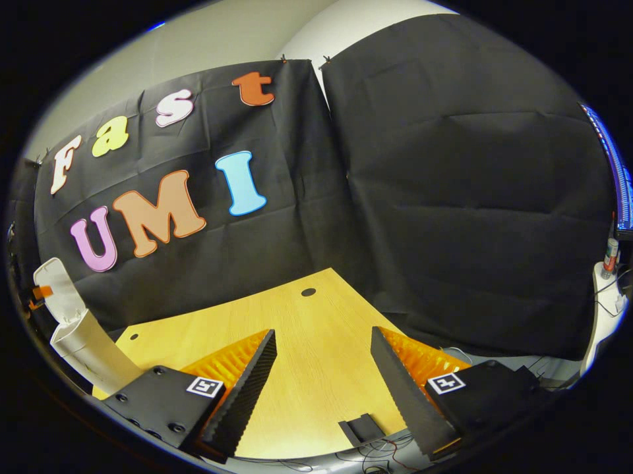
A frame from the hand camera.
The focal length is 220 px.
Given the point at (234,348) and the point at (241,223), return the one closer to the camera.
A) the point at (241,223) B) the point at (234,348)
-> B)
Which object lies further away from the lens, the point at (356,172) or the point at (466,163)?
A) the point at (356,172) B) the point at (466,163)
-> A)
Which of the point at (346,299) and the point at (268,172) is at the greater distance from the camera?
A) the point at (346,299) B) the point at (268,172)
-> B)
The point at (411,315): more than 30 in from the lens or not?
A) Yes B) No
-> A)
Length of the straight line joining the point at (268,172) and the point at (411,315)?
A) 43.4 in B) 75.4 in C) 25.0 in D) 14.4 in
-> A)
